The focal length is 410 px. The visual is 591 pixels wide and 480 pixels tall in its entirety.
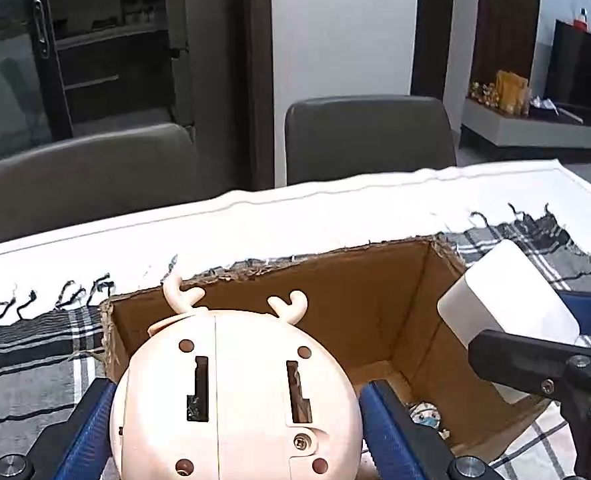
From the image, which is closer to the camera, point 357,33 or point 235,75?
point 357,33

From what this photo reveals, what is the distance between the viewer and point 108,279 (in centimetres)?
46.2

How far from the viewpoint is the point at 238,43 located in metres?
1.422

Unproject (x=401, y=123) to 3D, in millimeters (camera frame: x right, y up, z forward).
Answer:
(211, 228, 763)

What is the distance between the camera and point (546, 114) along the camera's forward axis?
8.268ft

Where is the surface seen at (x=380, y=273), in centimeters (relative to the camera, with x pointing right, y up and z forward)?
(6.2, -2.3, 29.2)

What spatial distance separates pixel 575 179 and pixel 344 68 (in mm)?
931

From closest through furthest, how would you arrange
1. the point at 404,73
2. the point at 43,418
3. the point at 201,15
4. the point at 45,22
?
the point at 43,418 → the point at 45,22 → the point at 201,15 → the point at 404,73

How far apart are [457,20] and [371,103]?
8.146ft

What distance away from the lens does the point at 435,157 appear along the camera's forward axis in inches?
31.28

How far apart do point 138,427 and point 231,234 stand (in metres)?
0.470

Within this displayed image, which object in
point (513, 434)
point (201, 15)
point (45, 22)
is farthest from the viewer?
point (201, 15)

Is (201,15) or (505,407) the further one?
(201,15)

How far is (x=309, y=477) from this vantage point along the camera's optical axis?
3.39 inches

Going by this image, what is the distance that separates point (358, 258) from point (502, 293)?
0.141 metres

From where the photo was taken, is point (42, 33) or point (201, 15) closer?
point (42, 33)

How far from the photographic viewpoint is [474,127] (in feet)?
8.678

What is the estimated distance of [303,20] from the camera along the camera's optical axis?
128.6cm

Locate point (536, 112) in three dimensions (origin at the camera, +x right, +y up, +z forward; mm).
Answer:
(1762, 947, 2500)

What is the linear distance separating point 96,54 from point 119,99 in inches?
16.90

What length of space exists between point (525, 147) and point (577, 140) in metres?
0.685

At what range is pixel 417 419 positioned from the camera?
0.301 metres

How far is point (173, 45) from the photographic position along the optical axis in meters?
1.399
